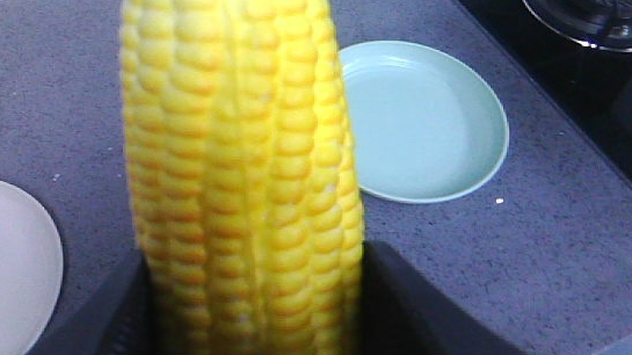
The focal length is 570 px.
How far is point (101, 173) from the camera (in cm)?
50.2
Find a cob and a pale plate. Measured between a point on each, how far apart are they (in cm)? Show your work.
Cob: at (246, 200), depth: about 9.0 cm
Pale plate: at (428, 121), depth: about 53.5 cm
Difference across the image: about 16.4 cm
Depth difference = 53.5 - 9.0 = 44.5 cm
Total distance = sqrt(difference across the image^2 + depth difference^2) = sqrt(16.4^2 + 44.5^2) = 47.4 cm
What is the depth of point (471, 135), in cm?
52.3
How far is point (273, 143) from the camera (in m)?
0.089
